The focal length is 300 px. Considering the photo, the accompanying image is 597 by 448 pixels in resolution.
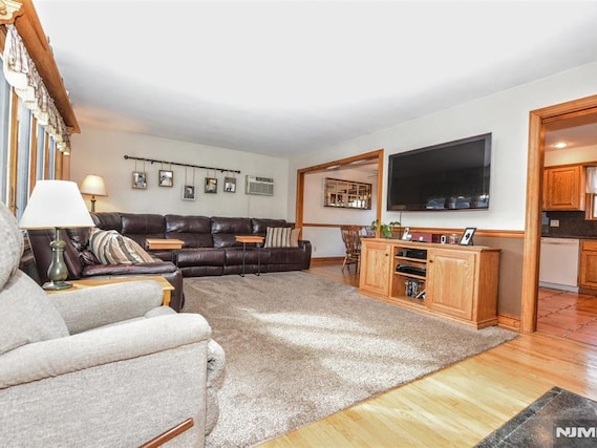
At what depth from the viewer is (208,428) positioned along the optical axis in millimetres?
1002

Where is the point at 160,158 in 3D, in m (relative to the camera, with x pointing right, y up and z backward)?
(-2.50, 1.17, -5.37)

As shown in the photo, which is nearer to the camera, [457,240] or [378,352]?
[378,352]

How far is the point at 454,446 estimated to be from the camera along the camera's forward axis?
1.33 meters

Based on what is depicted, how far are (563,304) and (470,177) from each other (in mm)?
2182

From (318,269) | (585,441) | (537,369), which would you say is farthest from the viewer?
(318,269)

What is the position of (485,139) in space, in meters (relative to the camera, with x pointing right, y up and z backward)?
(1.87, 0.86, -3.16)

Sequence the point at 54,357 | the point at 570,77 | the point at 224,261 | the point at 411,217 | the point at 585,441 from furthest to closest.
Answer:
the point at 224,261 → the point at 411,217 → the point at 570,77 → the point at 585,441 → the point at 54,357

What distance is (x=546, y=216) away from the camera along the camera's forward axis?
5.53m

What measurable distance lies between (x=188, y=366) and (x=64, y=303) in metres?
0.72

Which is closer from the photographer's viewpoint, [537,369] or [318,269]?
[537,369]

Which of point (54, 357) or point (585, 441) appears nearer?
point (54, 357)

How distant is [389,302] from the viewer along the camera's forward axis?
358cm

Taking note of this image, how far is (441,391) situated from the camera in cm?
175

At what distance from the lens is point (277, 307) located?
316cm

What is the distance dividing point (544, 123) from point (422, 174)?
3.89ft

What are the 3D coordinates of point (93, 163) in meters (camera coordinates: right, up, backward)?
(-3.33, 0.99, -4.80)

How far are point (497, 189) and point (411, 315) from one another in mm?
1534

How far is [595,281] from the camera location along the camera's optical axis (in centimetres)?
450

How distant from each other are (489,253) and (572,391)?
1.33 metres

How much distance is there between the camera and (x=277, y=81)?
303 cm

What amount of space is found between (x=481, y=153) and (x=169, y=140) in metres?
4.84

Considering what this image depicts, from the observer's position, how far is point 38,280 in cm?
184
